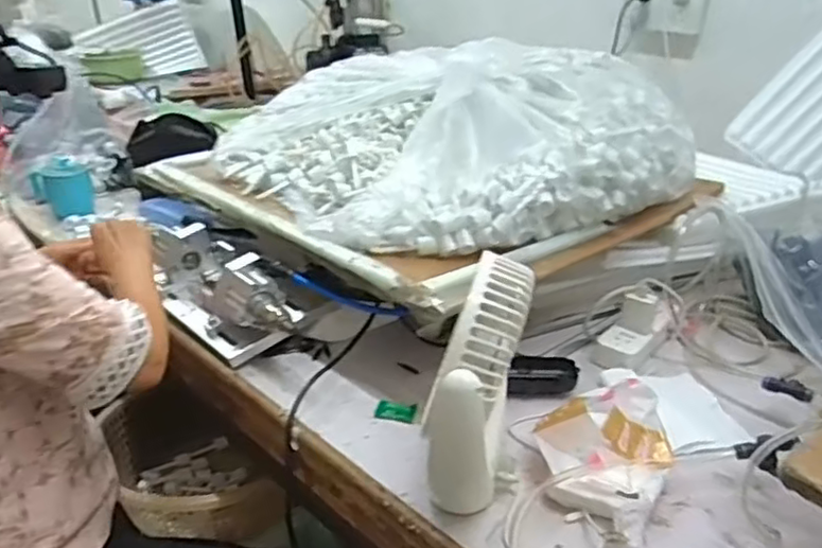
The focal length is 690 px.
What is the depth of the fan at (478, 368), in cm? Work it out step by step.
Edge pixels: (497, 254), (448, 514)
Physical span ~ 22.5 cm
Apparent span = sqrt((497 - 448)**2 + (514 - 254)**2) = 265 px
Distance from the camera = focal length * physical span / apparent span = 690 * 22.5 / 265 = 58.6 cm
